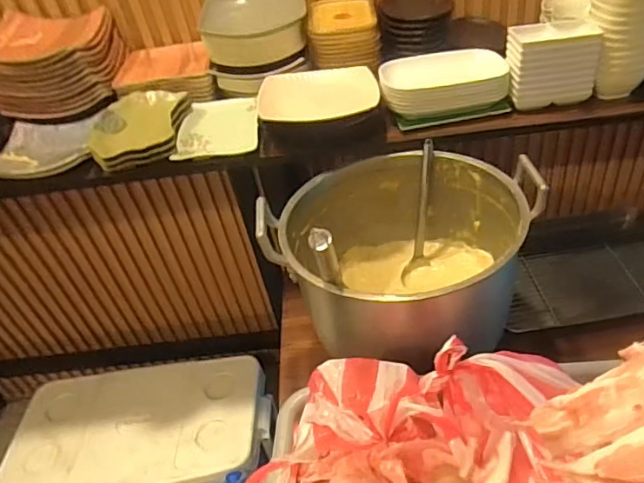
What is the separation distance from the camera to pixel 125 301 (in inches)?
38.84

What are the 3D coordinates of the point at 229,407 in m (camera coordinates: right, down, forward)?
(-0.225, 0.417, 1.335)

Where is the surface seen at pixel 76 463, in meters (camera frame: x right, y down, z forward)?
(-0.566, 0.521, 1.286)

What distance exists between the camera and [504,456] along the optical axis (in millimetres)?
421

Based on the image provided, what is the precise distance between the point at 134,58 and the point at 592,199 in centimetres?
122.4

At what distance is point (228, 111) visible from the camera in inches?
42.29

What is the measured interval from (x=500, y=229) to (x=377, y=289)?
24.6 cm

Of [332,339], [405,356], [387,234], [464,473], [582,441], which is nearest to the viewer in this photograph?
[582,441]

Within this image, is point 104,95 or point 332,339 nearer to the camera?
point 332,339

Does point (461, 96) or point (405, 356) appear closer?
point (405, 356)

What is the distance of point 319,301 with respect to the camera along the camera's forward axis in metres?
0.812

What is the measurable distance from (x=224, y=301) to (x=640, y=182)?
120.1 centimetres

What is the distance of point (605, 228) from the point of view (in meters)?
1.093

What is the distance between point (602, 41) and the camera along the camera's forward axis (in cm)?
86.3

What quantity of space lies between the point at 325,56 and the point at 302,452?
794 mm

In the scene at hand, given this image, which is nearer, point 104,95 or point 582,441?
point 582,441

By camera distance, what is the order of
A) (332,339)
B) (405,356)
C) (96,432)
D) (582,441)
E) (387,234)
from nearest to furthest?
(582,441) → (405,356) → (332,339) → (387,234) → (96,432)

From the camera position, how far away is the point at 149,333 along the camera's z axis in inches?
40.23

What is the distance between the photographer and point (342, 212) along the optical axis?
1.031 m

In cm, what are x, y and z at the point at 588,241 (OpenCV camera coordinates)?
(57.8, -0.2, 108.6)

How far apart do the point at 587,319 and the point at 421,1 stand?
0.688 m

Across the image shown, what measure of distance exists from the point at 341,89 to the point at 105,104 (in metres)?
0.460

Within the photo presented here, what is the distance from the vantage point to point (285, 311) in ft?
3.656
